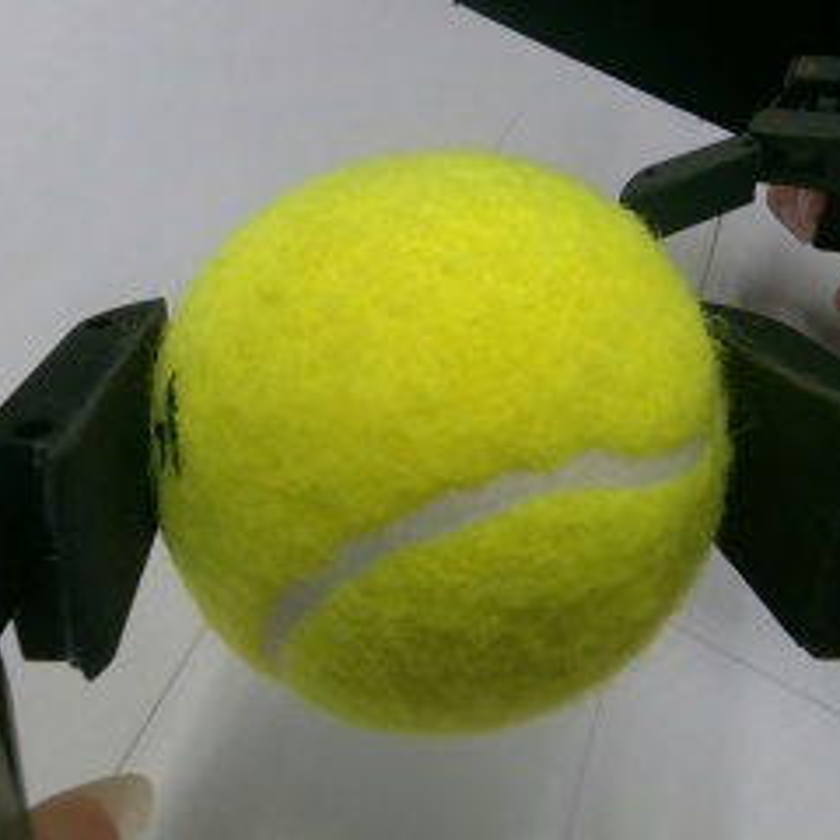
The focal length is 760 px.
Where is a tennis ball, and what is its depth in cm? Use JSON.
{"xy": [442, 449], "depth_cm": 5.8}
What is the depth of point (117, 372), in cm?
8.3
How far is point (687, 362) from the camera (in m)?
0.07
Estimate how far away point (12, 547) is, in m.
0.07
